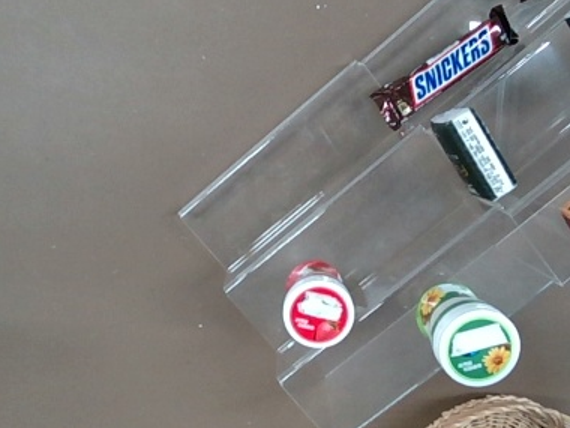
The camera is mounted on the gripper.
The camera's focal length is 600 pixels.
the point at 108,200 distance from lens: 58.6 cm
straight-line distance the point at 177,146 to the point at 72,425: 31.6 cm
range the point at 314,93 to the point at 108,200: 22.5 cm
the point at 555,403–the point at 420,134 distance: 32.1 cm
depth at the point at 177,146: 57.9 cm
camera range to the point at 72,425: 62.4 cm
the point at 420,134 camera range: 55.2 cm
